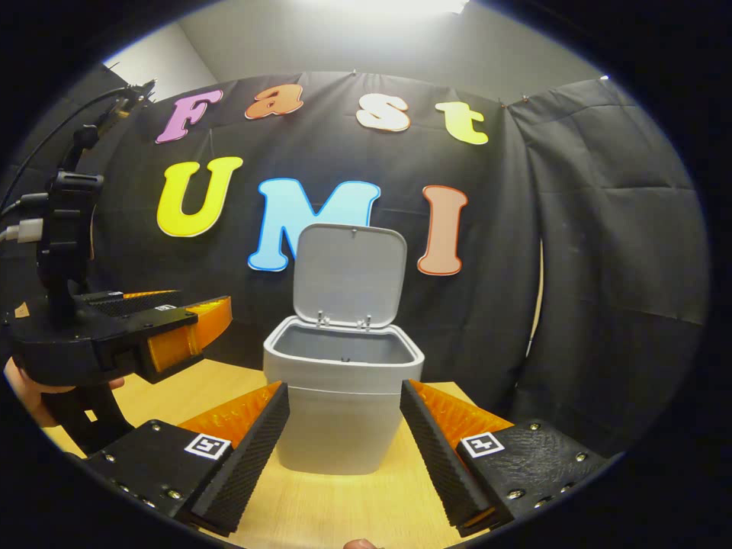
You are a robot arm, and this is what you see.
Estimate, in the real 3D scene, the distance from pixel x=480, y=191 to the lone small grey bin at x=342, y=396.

774 mm.

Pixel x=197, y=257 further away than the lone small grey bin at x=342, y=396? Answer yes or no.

Yes.

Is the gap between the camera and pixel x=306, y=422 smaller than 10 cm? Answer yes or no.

No.

